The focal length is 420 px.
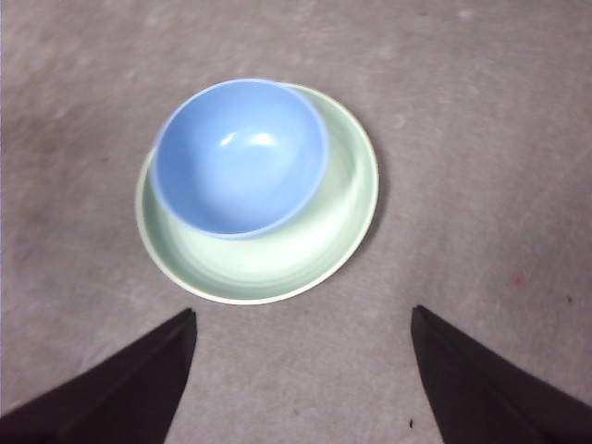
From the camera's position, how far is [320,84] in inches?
16.08

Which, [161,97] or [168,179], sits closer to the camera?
[168,179]

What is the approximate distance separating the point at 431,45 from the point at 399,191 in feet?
0.523

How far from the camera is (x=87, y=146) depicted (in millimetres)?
408

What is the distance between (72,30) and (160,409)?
0.501 meters

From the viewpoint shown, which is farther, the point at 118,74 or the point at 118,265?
the point at 118,74

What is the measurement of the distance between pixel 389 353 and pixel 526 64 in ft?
0.970

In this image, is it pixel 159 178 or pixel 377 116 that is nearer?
pixel 159 178

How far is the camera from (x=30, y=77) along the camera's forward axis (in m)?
0.447

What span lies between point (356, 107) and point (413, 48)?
87mm

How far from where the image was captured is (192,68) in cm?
43.0

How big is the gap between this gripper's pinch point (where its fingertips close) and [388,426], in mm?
218

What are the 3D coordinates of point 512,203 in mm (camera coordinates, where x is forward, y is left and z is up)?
(346, -173, 15)

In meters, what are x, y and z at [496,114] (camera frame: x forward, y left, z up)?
(0.377, -0.173, 0.096)

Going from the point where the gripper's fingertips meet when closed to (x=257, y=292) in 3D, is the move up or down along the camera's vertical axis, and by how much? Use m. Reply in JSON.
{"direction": "down", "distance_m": 0.027}

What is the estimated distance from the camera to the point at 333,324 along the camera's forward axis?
32.6 centimetres

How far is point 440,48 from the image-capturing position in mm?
408

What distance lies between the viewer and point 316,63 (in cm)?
41.7

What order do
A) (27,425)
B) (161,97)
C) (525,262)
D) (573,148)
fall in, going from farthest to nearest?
(161,97), (573,148), (525,262), (27,425)

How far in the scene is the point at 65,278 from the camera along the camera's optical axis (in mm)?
363

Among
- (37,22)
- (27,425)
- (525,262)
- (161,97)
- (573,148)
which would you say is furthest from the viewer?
(37,22)

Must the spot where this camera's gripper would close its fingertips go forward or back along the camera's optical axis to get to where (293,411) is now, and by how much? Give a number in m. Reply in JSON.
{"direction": "forward", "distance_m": 0.184}

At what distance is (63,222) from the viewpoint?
0.382 m

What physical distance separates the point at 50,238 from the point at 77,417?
361mm

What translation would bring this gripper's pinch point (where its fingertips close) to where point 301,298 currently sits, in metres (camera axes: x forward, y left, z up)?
(0.213, 0.003, -0.033)

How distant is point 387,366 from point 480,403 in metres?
0.240

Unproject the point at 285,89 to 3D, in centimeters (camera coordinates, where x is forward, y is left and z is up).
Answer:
(33.9, 1.5, 10.7)
